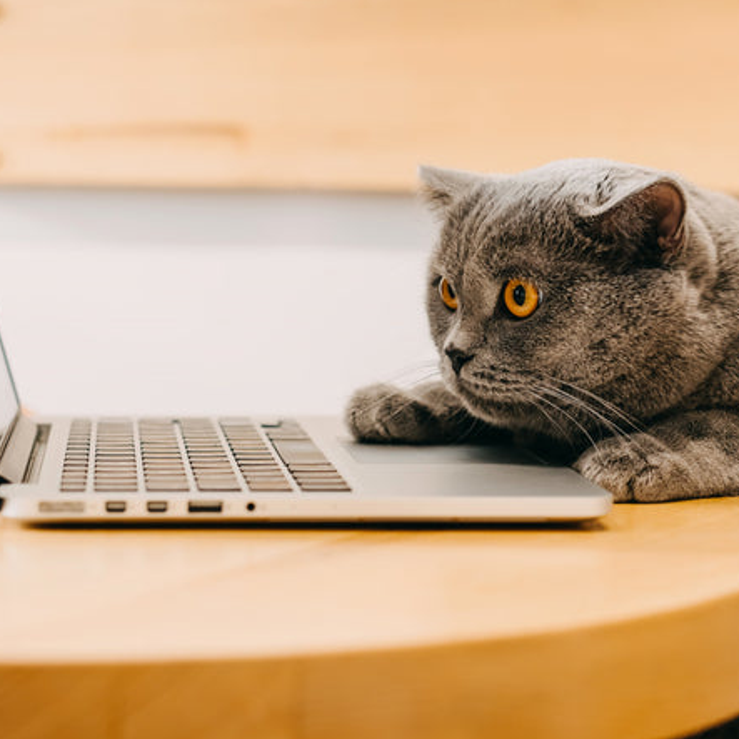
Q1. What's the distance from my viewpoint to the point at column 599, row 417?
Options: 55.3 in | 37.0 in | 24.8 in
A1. 24.8 in

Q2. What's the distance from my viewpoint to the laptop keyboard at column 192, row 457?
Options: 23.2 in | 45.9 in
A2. 23.2 in

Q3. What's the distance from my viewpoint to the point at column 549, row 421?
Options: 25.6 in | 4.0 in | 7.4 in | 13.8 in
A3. 25.6 in

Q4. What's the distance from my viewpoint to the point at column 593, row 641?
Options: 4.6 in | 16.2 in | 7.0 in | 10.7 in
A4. 16.2 in

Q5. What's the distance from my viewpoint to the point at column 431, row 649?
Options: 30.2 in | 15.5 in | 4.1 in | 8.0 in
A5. 15.5 in

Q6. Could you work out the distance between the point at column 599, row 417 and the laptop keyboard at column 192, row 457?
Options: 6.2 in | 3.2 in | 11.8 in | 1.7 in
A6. 6.2 in

